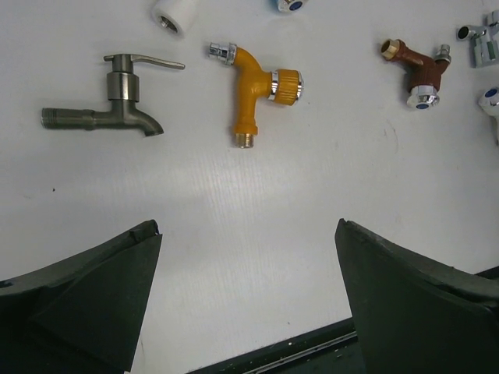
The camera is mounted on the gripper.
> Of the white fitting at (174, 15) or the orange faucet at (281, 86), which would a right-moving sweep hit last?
the orange faucet
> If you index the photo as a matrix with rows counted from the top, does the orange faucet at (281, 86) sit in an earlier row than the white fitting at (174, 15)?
no
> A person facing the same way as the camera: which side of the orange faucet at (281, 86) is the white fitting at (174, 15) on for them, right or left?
left
